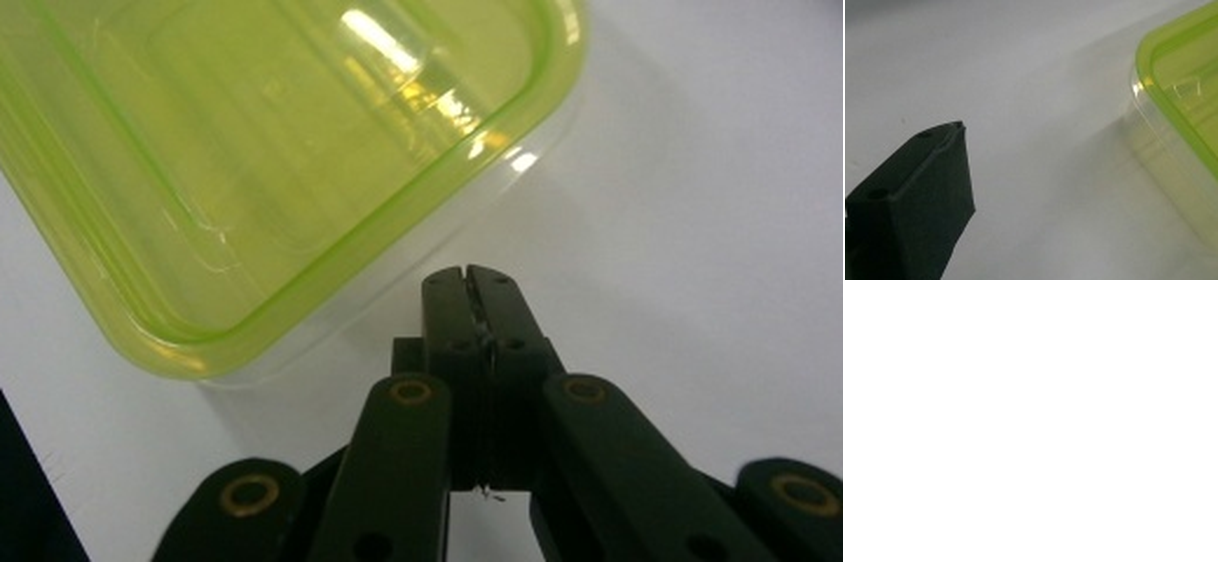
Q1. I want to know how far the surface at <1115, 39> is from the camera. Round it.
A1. 22 centimetres.

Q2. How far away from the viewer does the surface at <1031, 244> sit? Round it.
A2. 16 centimetres.

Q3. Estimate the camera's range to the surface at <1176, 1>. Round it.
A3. 25 centimetres.

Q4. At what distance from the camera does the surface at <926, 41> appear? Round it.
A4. 19 centimetres.

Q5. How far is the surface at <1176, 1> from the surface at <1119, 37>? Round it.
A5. 6 centimetres.

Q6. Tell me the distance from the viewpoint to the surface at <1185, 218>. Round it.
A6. 18 centimetres.

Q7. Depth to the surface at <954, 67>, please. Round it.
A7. 19 centimetres.

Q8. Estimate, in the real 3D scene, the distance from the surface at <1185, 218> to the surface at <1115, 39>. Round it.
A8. 10 centimetres.

